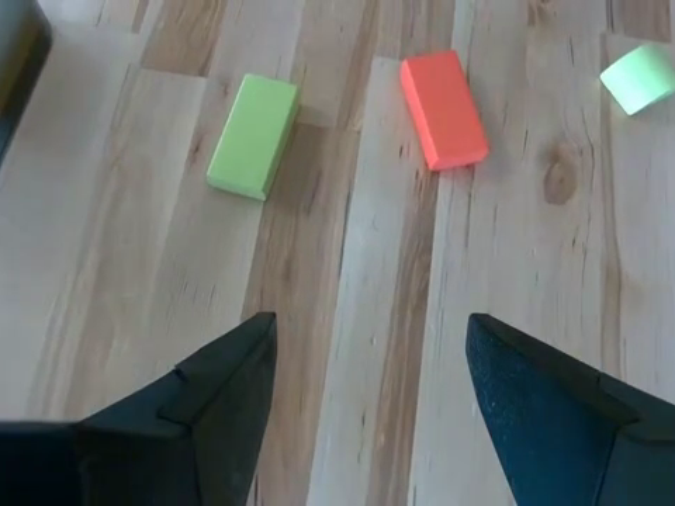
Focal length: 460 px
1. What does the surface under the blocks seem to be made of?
Wood, or a wood-look material
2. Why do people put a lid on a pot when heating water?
A lid keeps the heat in, so the water boils faster.
3. distance from camera to the red bar at pixel column 445, row 108 in metres? Format: JSON
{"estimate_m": 0.234}
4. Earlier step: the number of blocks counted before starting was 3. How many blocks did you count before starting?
3 blocks
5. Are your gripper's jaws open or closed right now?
Your gripper is open, with a wide gap between its jaws.
6. Say the depth of the green bar at pixel column 253, row 115. Measure in metres. Format: JSON
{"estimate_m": 0.228}
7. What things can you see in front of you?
Two green blocks, a red block, gripper fingers, a wooden surface and a dark object at the corner
